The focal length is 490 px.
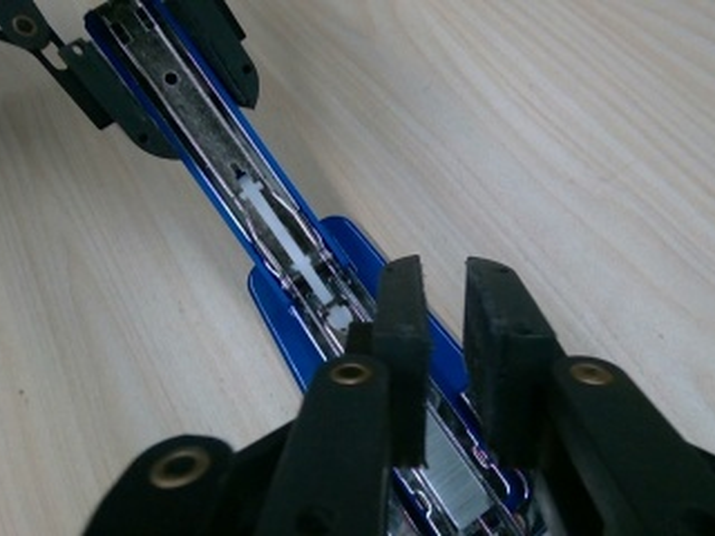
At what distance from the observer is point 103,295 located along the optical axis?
212mm

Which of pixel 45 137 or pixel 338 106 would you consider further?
pixel 45 137

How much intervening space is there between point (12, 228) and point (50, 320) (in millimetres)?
52

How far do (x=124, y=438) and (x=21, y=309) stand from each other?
7.7 centimetres

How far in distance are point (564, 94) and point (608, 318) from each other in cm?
10.2

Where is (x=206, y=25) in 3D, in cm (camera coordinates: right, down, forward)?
(-4.6, -7.5, 15.3)

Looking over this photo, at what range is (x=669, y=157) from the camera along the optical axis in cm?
18.7

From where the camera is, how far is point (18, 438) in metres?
0.196

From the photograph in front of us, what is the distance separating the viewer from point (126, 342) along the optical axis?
0.663 feet

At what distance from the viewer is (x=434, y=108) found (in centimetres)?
21.5

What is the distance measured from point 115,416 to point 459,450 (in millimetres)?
134

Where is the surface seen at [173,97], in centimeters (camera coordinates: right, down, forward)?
(-5.8, -5.5, 16.0)

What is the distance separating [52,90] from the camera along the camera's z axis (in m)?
0.259

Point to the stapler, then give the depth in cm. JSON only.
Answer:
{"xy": [298, 278], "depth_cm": 16.3}

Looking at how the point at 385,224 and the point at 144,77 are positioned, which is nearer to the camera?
the point at 144,77

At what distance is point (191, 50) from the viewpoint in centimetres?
15.9

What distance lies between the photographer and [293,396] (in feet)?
0.597

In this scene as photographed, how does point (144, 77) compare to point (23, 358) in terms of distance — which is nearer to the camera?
point (144, 77)
